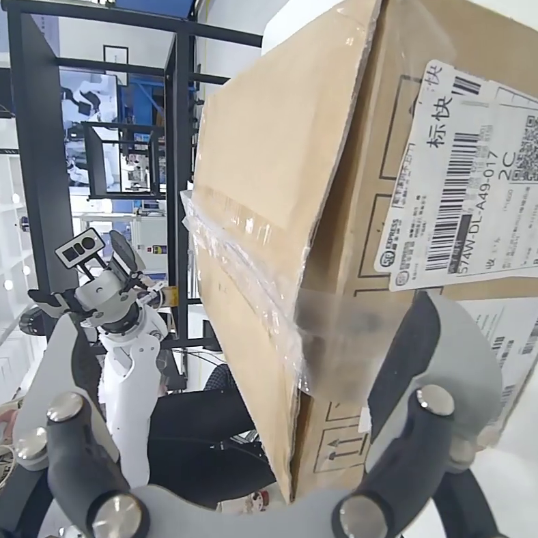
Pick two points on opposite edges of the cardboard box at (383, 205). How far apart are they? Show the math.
Physical span ≈ 22.6 cm
Edges: (273, 465), (469, 3)
Span in the image = √((469 − 273)² + (465 − 3)²) = 502 px
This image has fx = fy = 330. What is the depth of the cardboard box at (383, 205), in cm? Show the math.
Distance = focal length × physical span / span in the image = 330 × 22.6 / 502 = 14.9 cm
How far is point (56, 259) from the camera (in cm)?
81.9
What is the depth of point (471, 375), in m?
0.072
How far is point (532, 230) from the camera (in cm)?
15.5
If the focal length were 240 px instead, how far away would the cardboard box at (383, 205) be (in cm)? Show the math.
Distance = focal length × physical span / span in the image = 240 × 22.6 / 502 = 10.8 cm
